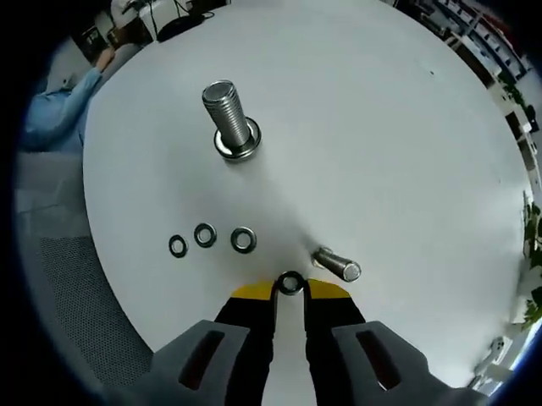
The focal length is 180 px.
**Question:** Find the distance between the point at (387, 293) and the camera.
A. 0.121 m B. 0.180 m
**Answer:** A. 0.121 m

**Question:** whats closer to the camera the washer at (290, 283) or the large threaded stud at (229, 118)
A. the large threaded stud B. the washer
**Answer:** A. the large threaded stud

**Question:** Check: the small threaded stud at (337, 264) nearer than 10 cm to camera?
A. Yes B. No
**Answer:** A. Yes

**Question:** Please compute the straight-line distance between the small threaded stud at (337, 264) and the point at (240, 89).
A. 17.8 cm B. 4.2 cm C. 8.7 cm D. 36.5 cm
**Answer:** A. 17.8 cm

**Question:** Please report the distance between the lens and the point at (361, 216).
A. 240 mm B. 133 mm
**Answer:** B. 133 mm

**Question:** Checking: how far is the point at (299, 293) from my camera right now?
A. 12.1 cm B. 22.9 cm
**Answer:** A. 12.1 cm

